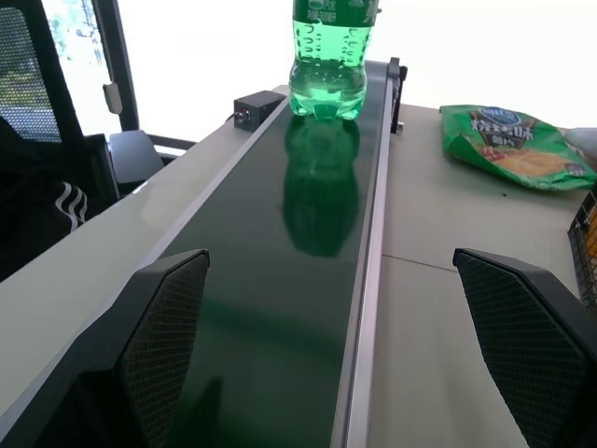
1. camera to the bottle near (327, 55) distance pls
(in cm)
27.3 centimeters.
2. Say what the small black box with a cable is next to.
The small black box is next to the dark conveyor belt.
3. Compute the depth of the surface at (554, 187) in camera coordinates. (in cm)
35.0 centimeters.
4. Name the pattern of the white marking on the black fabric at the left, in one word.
Stripes
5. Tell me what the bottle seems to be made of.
The bottle seems to be made of clear plastic.
